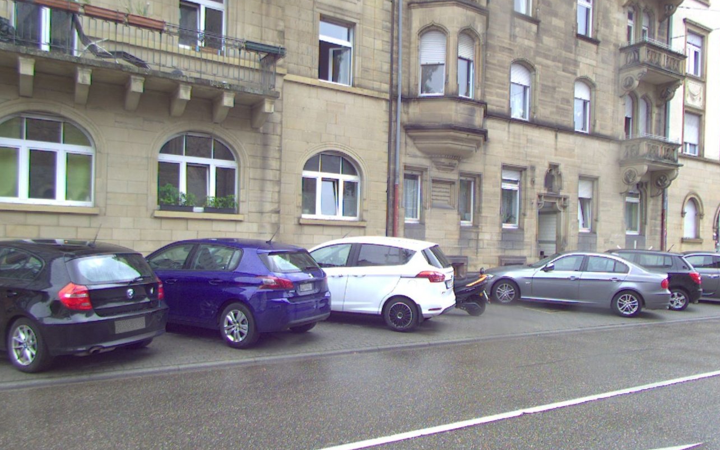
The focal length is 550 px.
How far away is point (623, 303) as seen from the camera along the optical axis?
13.0 m

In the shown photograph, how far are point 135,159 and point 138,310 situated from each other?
6708 mm

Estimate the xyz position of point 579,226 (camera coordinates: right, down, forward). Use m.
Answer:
(8.80, 0.07, 22.23)

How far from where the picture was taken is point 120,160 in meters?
12.3

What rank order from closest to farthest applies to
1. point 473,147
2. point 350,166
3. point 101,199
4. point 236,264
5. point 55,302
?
point 55,302 → point 236,264 → point 101,199 → point 350,166 → point 473,147

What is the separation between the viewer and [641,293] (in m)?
12.8

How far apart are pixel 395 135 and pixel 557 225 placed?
8238mm

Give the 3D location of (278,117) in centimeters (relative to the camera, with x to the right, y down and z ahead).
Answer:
(-219, -274, 1484)

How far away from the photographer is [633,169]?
2242 centimetres

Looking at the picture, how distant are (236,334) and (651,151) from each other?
68.2ft

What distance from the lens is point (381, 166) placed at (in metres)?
16.6

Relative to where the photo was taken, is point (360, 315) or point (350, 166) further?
point (350, 166)

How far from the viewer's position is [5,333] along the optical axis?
6.27m

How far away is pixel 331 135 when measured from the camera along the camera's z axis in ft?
51.7

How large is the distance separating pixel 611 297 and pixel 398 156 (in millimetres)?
7183

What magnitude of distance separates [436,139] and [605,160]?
9495 mm

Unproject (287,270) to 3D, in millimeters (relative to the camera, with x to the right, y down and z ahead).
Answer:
(-1048, 630, 7875)

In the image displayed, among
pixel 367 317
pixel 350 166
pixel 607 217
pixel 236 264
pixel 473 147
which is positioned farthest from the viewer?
pixel 607 217

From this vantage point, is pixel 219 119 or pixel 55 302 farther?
pixel 219 119

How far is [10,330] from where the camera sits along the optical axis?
6.20 metres

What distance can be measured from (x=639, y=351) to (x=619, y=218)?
54.5 feet

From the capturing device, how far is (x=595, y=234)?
73.2 feet

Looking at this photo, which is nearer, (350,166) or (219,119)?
(219,119)
